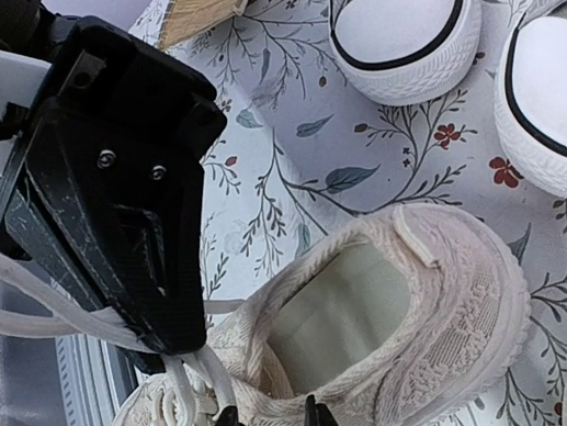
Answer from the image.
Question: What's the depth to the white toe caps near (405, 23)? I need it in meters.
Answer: 0.150 m

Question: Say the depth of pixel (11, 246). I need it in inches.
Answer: 4.6 in

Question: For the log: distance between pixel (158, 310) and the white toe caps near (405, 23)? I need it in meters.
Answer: 0.153 m

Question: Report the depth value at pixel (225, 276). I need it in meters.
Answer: 0.232 m

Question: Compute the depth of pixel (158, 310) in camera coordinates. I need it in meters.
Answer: 0.090 m

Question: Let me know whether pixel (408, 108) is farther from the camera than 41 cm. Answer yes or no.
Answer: No

